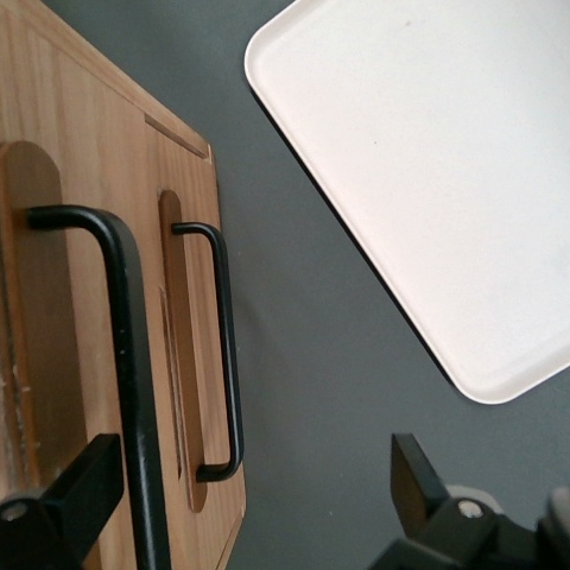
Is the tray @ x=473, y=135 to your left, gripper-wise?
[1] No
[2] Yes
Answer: 1
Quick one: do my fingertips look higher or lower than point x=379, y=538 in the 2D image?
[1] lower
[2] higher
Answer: 2
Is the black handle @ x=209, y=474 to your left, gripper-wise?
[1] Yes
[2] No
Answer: 1
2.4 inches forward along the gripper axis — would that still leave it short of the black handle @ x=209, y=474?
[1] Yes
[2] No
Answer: 1
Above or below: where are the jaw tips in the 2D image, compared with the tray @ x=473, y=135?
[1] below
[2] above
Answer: 1
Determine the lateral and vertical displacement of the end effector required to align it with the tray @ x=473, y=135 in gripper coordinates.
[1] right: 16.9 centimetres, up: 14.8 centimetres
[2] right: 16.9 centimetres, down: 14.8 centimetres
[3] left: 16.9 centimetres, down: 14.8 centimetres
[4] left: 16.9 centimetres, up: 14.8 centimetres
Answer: 1
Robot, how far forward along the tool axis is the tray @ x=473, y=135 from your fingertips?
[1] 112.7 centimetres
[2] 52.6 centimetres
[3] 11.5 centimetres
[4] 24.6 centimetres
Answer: 4
